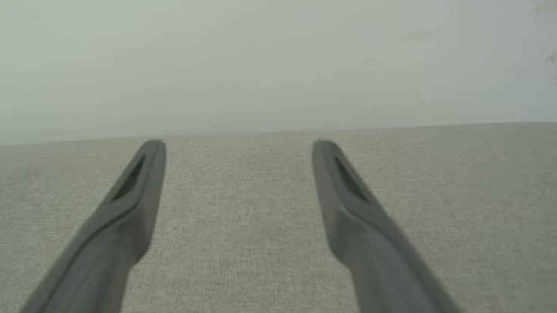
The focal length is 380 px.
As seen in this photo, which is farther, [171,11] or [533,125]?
[171,11]

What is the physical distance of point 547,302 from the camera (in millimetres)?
244

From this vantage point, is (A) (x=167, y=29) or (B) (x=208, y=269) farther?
(A) (x=167, y=29)

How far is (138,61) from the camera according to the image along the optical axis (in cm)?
63.6

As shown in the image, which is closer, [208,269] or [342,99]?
[208,269]

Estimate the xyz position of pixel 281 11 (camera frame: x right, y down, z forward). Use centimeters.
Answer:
(0.5, -23.3, 58.4)

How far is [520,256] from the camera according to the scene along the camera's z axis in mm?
276

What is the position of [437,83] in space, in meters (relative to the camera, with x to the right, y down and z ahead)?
(0.258, -0.122, 0.632)

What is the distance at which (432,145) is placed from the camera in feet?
1.385

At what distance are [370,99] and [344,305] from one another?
466 millimetres

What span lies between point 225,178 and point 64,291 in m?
0.319

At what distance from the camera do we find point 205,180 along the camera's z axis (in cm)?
37.6

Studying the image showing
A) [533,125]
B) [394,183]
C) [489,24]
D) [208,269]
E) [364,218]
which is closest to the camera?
[364,218]

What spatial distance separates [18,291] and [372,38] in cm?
56.4

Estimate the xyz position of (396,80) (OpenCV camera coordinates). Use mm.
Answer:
(194, -127, 634)

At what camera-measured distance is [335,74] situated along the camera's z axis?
2.077 feet

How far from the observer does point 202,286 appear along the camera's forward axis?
0.851 ft

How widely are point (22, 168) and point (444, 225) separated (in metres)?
0.471

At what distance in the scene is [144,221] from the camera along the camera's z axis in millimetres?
83

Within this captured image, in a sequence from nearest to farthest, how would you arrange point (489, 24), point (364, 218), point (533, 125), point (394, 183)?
point (364, 218), point (394, 183), point (533, 125), point (489, 24)

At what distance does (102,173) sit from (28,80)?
433 mm

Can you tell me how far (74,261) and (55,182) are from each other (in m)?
0.387

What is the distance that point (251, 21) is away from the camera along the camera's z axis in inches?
23.33
